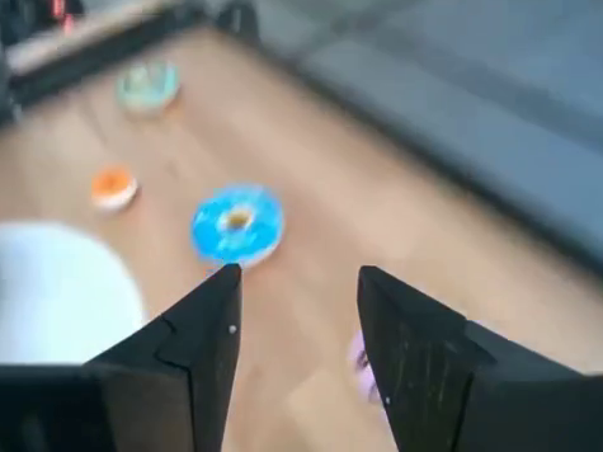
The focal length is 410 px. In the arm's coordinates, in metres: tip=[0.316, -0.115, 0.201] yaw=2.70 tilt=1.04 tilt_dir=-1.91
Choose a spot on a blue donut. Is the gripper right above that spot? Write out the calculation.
Blue donut: at (238, 226)
Spot straight below the gripper: (334, 448)
Offset right in the picture: about -0.065 m
Offset up in the picture: about 0.176 m
Picture right, in the arm's axes = (cos(yaw), sin(yaw)) = (cos(2.70), sin(2.70)) = (-0.904, 0.427)
Picture up, in the arm's axes = (-sin(yaw), cos(yaw)) = (-0.427, -0.904)
Move = offset right * picture right + offset up * picture up = -0.065 * (-0.904, 0.427) + 0.176 * (-0.427, -0.904) = (-0.016, -0.187) m
Target = tip + move = (0.316, -0.115) + (-0.016, -0.187) = (0.300, -0.302) m
Distance to move = sqrt((-0.016)^2 + (-0.187)^2) = 0.188 m
Lined up (within 0.02 m)? 0.188 >= 0.02, so no
